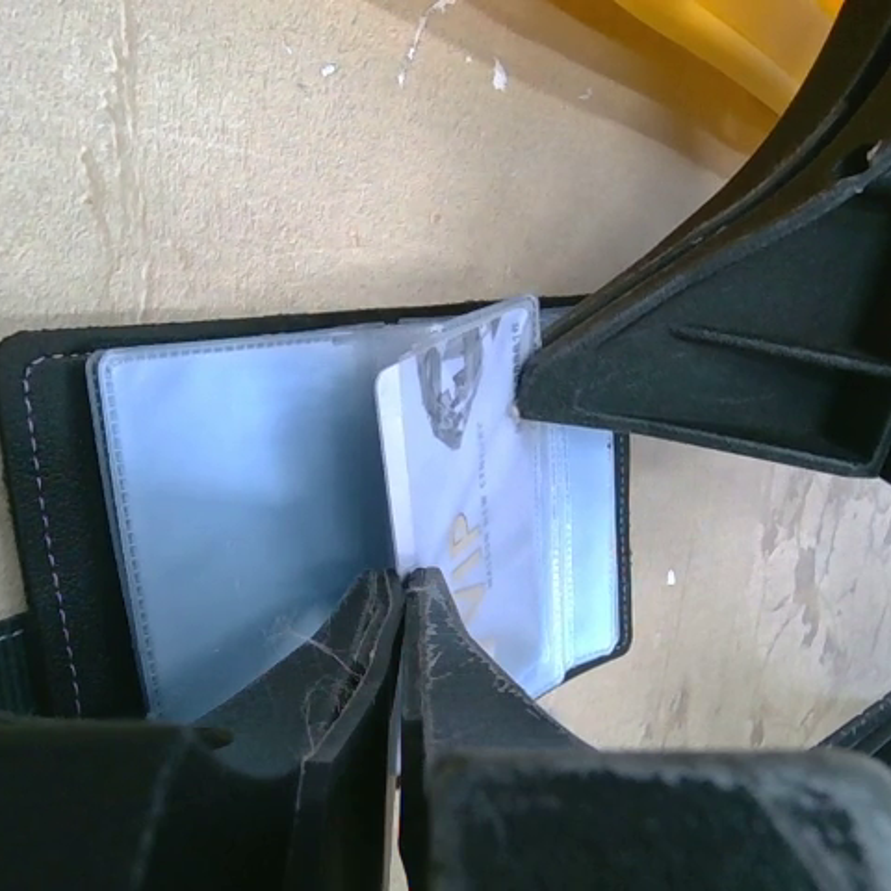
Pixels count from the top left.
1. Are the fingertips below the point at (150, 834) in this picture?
No.
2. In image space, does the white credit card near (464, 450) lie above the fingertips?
Yes.
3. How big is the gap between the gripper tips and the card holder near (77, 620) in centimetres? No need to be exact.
About 6 centimetres.
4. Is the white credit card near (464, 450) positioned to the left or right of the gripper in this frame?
Right.
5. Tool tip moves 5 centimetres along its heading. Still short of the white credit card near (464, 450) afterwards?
No.
